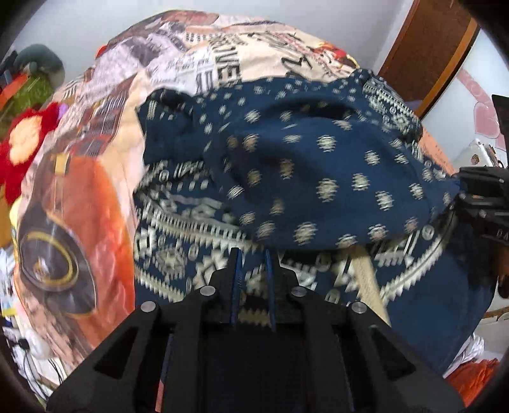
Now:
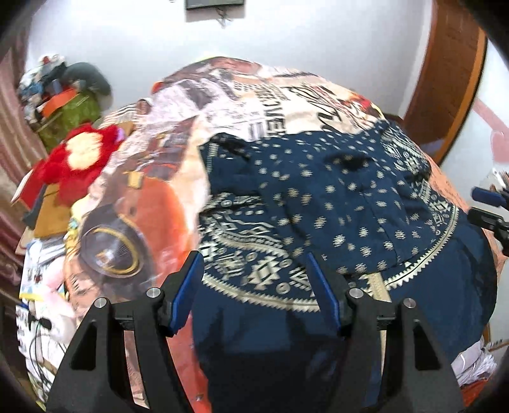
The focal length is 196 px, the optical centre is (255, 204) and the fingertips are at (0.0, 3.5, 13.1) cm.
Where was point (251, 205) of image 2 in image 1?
[194, 175]
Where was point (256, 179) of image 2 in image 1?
[200, 139]
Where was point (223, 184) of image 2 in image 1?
[161, 151]
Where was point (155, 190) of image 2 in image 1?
[83, 172]
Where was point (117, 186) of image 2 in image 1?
[44, 177]
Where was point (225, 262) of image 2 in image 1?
[164, 258]
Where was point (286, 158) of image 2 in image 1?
[239, 110]
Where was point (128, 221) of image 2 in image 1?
[56, 219]
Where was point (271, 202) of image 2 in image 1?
[218, 168]
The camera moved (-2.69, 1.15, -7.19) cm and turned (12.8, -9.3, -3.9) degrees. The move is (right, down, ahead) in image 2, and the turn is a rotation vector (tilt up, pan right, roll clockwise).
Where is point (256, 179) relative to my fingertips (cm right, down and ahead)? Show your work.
Match in image 1: (200, 139)
Lens distortion: too large to triangulate
Depth by eye ≈ 31.0 cm
Right of the camera = (x - centre x) × depth / focal length = (256 - 255) × 31.0 / 196 = 0.2 cm
Down from the camera = (y - centre y) × depth / focal length = (179 - 204) × 31.0 / 196 = -4.0 cm
Offset = (right, down, depth) - fingertips = (0.2, -4.0, 31.0) - (0.0, 3.5, 13.1) = (0.2, -7.5, 17.9) cm
Between the fingers? no
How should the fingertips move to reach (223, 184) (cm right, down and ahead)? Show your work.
Match in image 1: (161, 151)
Lens distortion: too large to triangulate
Depth by eye ≈ 32.1 cm
Right of the camera = (x - centre x) × depth / focal length = (223 - 255) × 32.1 / 196 = -5.2 cm
Down from the camera = (y - centre y) × depth / focal length = (184 - 204) × 32.1 / 196 = -3.3 cm
Offset = (right, down, depth) - fingertips = (-5.2, -3.3, 32.1) - (0.0, 3.5, 13.1) = (-5.2, -6.8, 19.0) cm
Between the fingers? no
